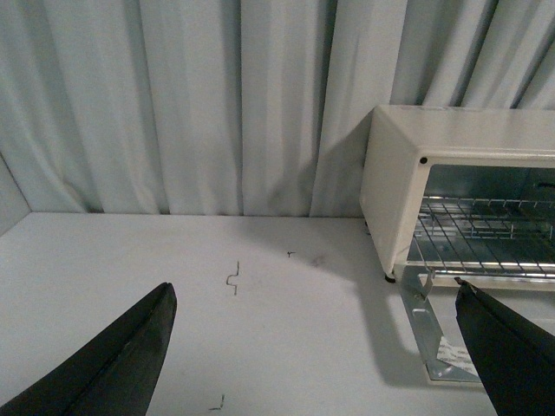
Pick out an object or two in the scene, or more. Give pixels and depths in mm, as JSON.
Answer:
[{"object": "oven", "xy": [395, 182], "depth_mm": 425}]

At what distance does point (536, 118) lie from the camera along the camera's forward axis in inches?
18.70

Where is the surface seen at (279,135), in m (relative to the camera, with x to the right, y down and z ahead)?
(0.004, -0.119, 0.531)

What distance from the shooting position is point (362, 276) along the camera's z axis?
49.0cm

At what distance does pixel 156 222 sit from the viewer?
0.607m

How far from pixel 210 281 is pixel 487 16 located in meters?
0.520

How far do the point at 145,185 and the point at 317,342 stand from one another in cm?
38.9

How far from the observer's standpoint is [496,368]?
0.271ft

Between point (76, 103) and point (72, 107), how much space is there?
0.036 feet

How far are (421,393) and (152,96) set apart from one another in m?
0.499

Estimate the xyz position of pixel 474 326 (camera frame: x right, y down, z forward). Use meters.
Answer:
(0.052, 0.030, 0.090)

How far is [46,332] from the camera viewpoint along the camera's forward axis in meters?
0.403

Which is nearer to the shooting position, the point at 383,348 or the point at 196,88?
the point at 383,348

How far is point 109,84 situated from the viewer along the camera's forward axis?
0.484m

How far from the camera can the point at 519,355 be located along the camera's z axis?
7.6cm

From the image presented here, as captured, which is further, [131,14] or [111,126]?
[111,126]

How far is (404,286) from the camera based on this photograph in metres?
0.412

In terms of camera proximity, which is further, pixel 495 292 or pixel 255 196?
pixel 255 196
